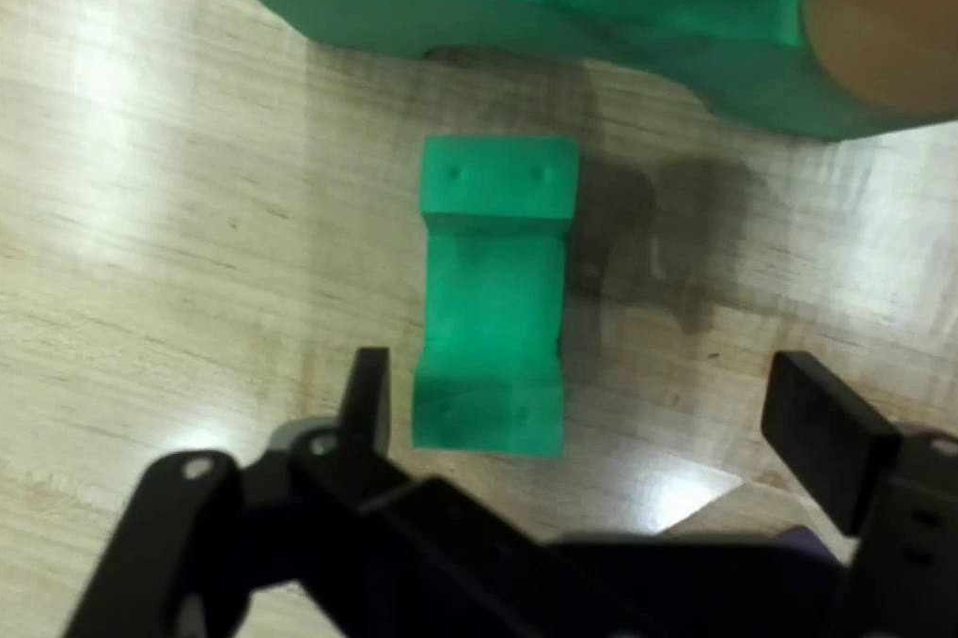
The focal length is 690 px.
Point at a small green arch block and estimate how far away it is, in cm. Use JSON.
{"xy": [494, 300], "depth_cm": 18.0}
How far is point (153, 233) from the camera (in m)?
0.211
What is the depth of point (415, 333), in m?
0.207
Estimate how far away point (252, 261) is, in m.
0.209
